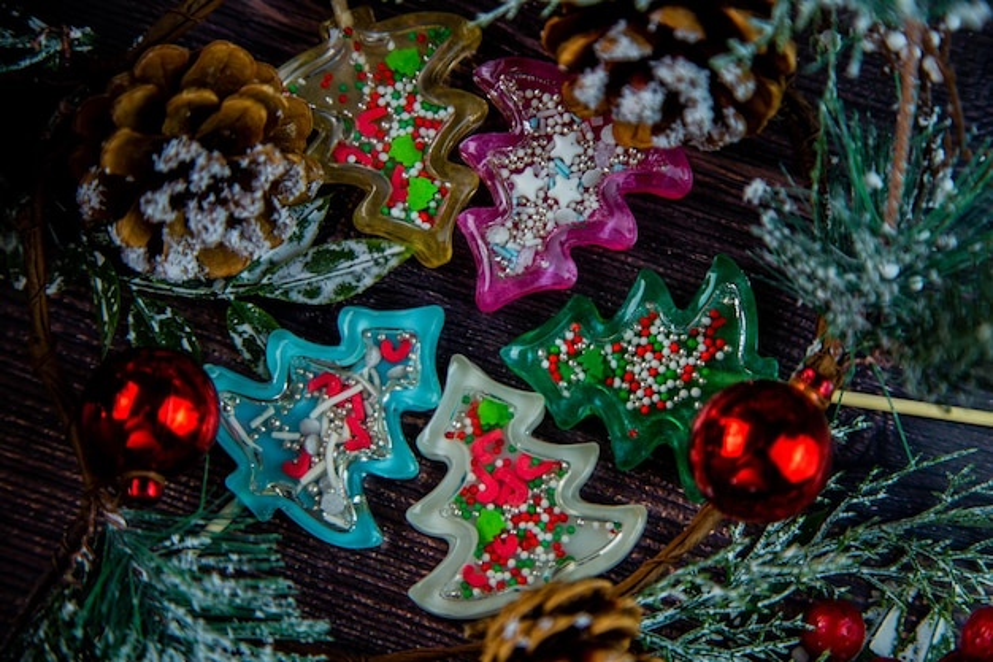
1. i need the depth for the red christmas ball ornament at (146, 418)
33.3 cm
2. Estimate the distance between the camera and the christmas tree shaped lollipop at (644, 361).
37.3 cm
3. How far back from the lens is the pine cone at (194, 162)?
33.0 cm
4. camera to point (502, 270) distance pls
37.2 cm
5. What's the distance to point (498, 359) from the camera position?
37.5 cm
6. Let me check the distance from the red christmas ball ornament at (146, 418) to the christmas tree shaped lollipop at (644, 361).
11.6 cm
